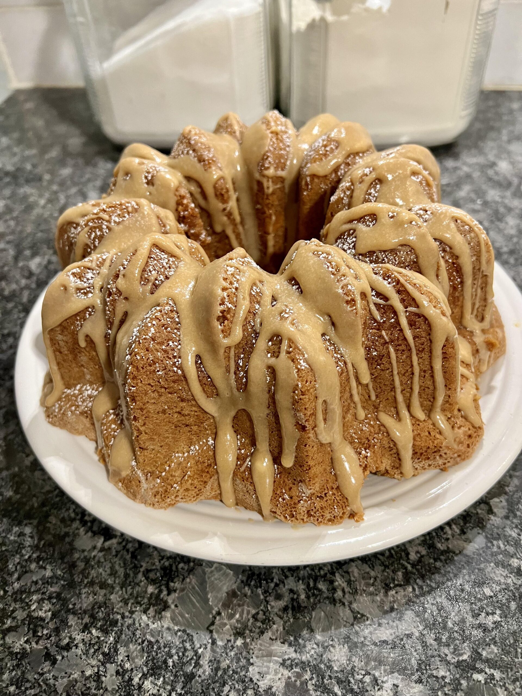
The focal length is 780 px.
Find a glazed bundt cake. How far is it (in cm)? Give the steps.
Position in the image: (272, 320)
Edges: (46, 334), (491, 306)
Size in the image = sqrt((491 - 46)^2 + (334 - 306)^2) = 446 px
Physical size ≈ 23.5 cm
Depth = focal length * physical size / size in the image = 780 * 23.5 / 446 = 41.1 cm
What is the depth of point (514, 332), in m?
0.475
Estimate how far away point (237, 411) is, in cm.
39.8
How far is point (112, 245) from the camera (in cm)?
44.4
